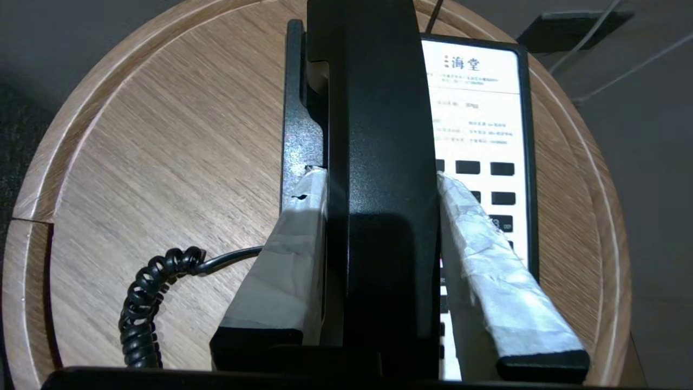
Operator: Let me know the depth of the long black plastic phone handset at (379,135).
Robot: 4in.
Operator: Let me know the depth of the round table at (162,135).
Robot: 9in.
Operator: Let me know the depth of the spot at (522,248).
Robot: 8in.
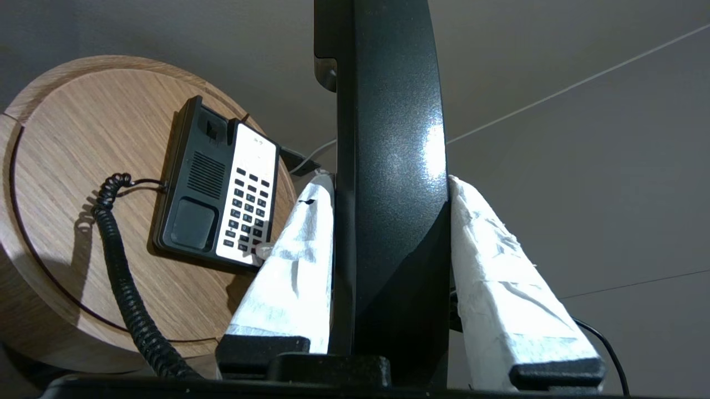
Operator: Let me know the depth of the handset at (391,139).
Robot: 4in.
Operator: Let me know the depth of the spot at (138,124).
Robot: 18in.
Operator: Let me know the depth of the spot at (43,54).
Robot: 21in.
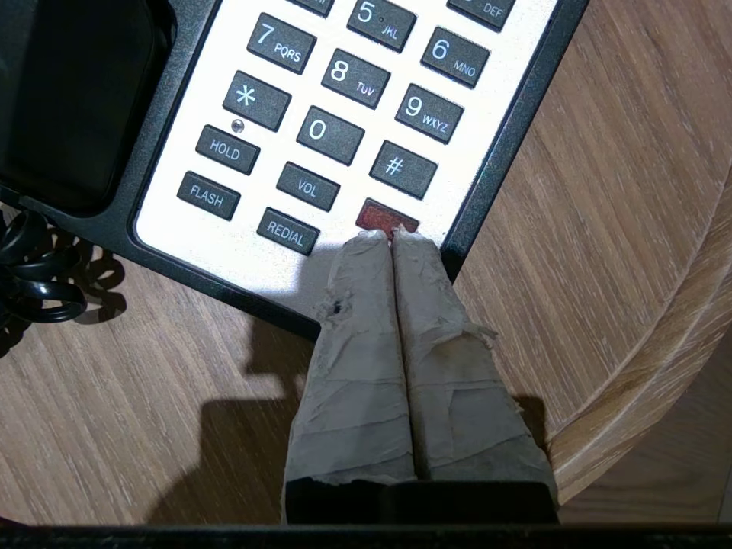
Operator: Let me know the depth of the red key at (386,216).
Robot: 5in.
Operator: Let me know the depth of the spot at (669,89).
Robot: 7in.
Operator: Let me know the depth of the keys at (327,120).
Robot: 5in.
